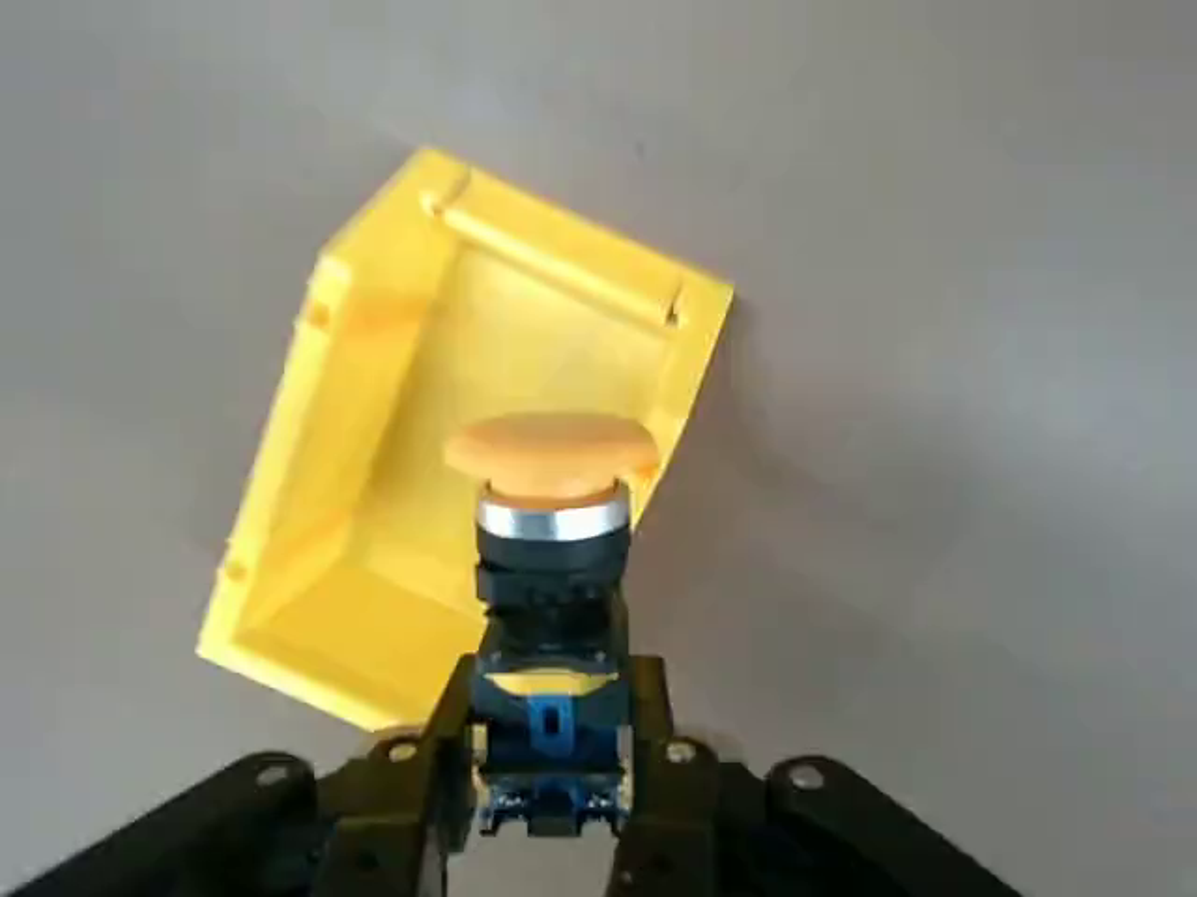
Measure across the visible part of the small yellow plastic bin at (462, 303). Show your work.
Physical size ≈ 18.7 cm
Edges: (335, 715), (560, 210)
Apparent size = √((560 − 335)² + (715 − 210)²) = 553 px
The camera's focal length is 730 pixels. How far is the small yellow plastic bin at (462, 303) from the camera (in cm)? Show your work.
Distance from the camera = focal length × physical size ÷ apparent size = 730 × 18.7 ÷ 553 = 24.7 cm
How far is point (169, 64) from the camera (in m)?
0.253
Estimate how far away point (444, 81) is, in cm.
24.6
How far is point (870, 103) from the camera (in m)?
0.236
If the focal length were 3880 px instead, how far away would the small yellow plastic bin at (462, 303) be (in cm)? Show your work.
Distance from the camera = focal length × physical size ÷ apparent size = 3880 × 18.7 ÷ 553 = 131.2 cm
